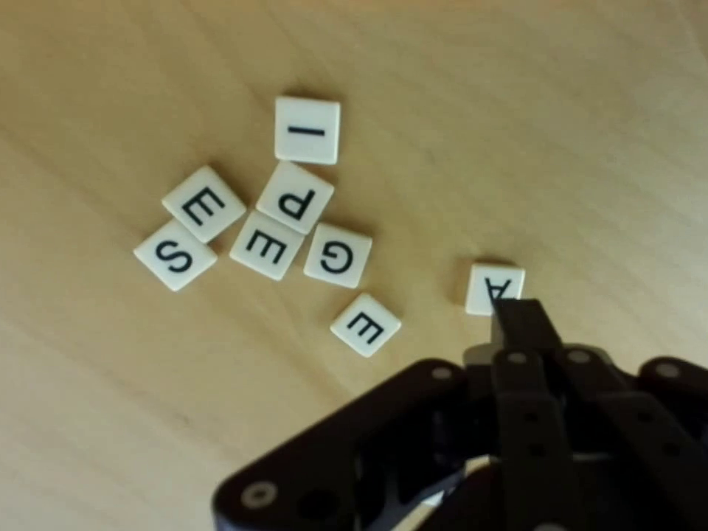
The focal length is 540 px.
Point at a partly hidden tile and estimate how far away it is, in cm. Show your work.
Position in the image: (175, 255)
Endpoints: (154, 234), (196, 276)
Size in the image = √((196 - 154)² + (276 - 234)²) = 59 px
True size ≈ 1.8 cm
Distance = focal length × true size / size in the image = 540 × 1.8 / 59 = 16.5 cm
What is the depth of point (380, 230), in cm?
18.2
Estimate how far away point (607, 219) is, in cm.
18.9
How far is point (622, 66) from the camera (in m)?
0.171
